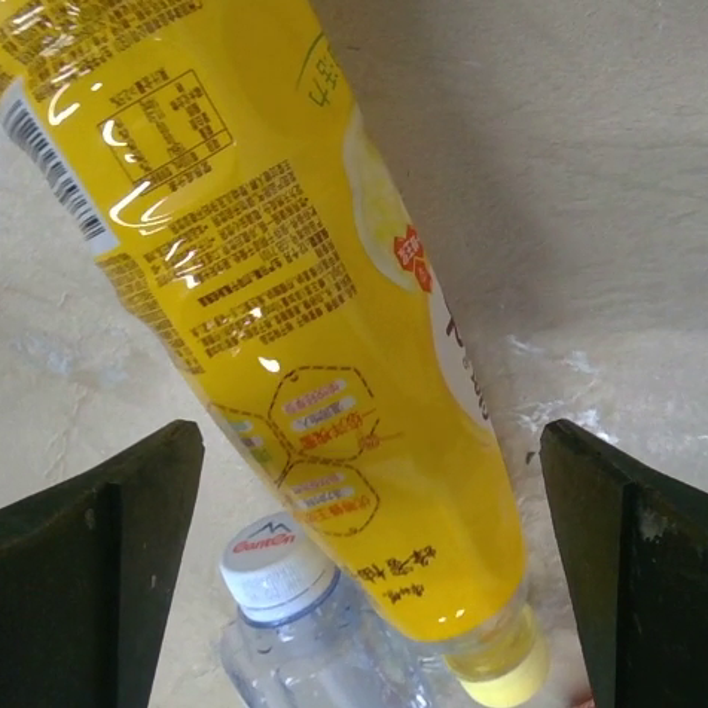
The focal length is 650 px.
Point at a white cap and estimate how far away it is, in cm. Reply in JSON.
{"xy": [278, 571], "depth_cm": 18.2}
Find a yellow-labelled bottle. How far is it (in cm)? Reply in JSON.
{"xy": [173, 100], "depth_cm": 10.9}
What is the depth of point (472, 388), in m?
0.154
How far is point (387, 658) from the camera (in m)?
0.206
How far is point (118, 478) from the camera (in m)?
0.105
